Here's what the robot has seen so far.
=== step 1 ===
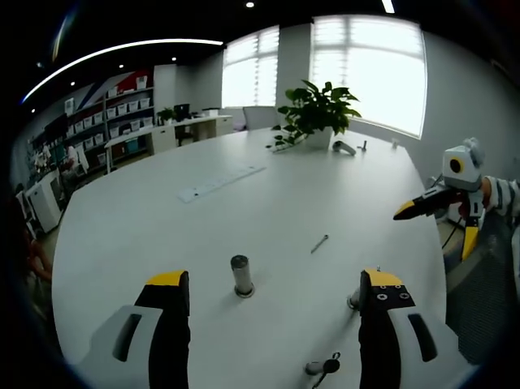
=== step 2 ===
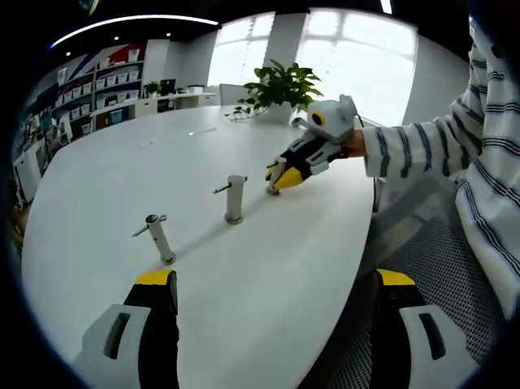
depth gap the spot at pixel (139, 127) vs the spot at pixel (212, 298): 16.1 in.
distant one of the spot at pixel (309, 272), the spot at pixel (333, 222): The spot at pixel (333, 222).
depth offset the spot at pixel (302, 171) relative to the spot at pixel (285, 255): 2.8 in.
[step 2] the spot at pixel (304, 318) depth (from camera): 5.5 in.
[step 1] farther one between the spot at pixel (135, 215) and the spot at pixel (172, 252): The spot at pixel (135, 215).
